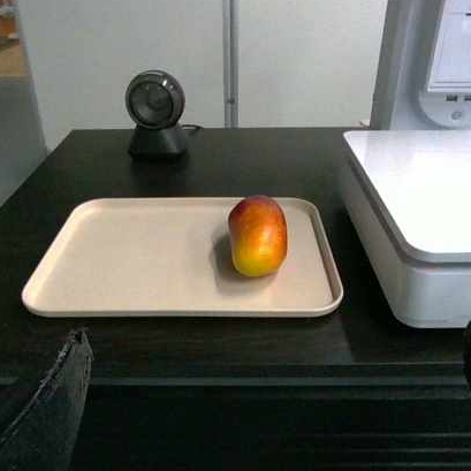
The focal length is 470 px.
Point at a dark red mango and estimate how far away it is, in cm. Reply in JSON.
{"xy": [257, 235], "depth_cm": 44.5}
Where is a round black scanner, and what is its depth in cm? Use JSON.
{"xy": [156, 115], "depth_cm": 72.2}
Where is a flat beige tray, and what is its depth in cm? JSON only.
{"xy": [143, 258], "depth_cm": 49.9}
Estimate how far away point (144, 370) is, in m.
0.375
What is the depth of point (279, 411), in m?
0.377
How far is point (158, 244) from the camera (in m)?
0.521
